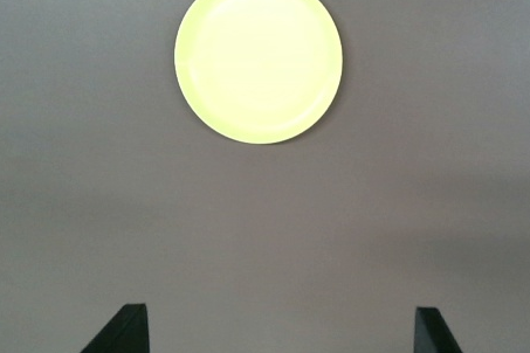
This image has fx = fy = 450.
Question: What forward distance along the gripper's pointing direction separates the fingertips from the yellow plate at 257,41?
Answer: Only counting the approach direction, the yellow plate at 257,41 is forward of the fingertip plane by 360 millimetres.

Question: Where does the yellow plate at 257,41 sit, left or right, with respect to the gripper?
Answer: Horizontally, the yellow plate at 257,41 is offset from the gripper to the left.

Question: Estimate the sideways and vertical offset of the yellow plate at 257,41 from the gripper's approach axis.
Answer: In the gripper frame, pointing the fingers straight at the yellow plate at 257,41 calls for a shift of 51 millimetres to the left and 144 millimetres up.

